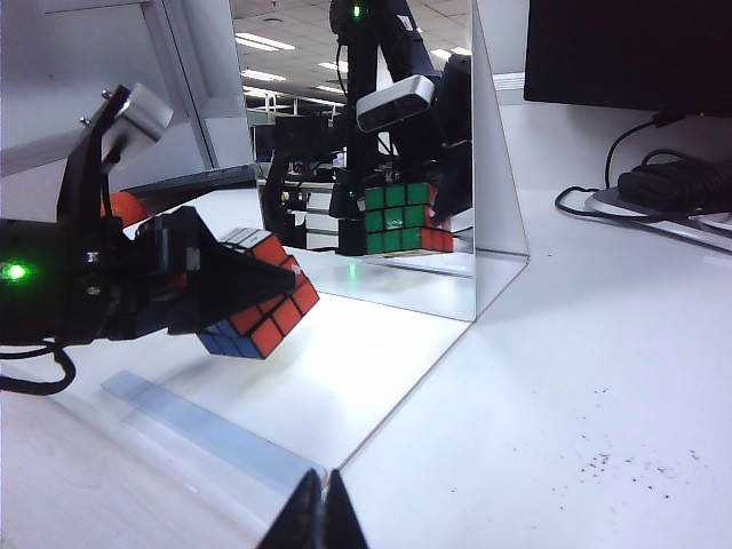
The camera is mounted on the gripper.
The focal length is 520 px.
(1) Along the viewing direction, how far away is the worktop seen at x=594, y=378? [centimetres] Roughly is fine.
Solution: 28 centimeters
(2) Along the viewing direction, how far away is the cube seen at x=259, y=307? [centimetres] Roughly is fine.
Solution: 30 centimeters
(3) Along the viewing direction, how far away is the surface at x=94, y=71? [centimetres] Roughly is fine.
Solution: 83 centimeters
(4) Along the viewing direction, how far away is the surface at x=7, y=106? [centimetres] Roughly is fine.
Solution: 75 centimeters
